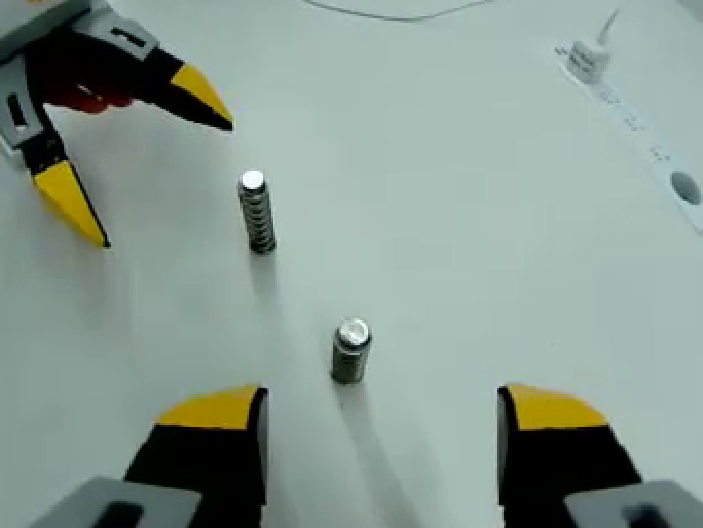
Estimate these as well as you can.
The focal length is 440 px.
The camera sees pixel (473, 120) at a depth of 0.327 m.
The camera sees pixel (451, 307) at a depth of 0.241 m.
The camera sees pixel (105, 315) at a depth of 0.222 m.
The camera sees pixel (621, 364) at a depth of 0.223 m.
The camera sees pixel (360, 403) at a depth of 0.211 m.
